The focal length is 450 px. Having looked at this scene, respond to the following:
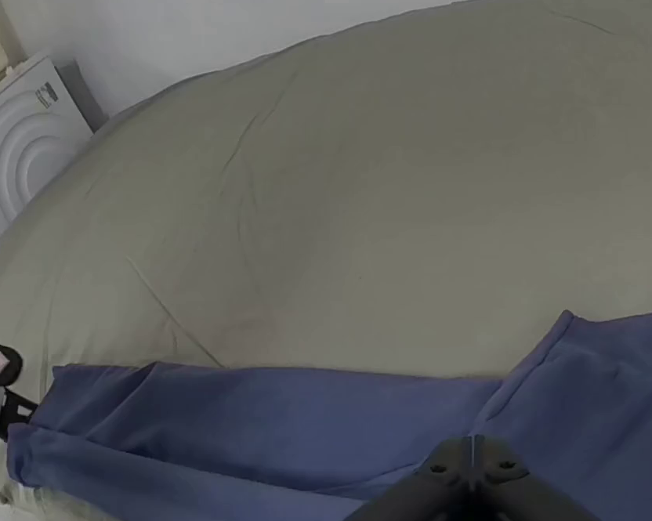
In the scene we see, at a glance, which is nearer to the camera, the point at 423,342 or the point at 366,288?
the point at 423,342

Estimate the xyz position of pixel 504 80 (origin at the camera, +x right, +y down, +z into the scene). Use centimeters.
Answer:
(21.9, -23.8, 51.3)

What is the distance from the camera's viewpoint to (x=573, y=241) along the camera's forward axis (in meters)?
0.298

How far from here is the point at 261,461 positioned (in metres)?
0.285

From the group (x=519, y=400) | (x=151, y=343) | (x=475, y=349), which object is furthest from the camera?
(x=151, y=343)

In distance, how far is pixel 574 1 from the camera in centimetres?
67.6

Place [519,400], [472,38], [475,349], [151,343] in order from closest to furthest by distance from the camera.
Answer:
[519,400] → [475,349] → [151,343] → [472,38]

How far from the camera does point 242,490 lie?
10.19 inches

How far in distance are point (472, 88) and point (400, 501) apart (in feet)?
1.807

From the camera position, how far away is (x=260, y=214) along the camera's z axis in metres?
0.504

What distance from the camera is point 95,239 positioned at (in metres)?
0.686

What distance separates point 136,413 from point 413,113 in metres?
0.446

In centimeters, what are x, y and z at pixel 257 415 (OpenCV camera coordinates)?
(-5.4, 10.9, 31.1)

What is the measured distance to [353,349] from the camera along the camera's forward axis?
1.058 ft

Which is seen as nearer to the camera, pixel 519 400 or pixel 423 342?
pixel 519 400

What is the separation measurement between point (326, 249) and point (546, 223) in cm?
19.7

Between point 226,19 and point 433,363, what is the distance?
4.121 feet

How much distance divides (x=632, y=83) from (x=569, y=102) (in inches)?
3.55

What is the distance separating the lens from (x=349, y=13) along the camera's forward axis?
109.8 cm

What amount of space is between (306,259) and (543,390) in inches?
9.73

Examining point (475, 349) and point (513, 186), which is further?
point (513, 186)

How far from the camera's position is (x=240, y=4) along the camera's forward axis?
3.793 ft

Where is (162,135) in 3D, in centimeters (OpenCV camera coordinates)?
(-36.6, -25.9, 92.3)
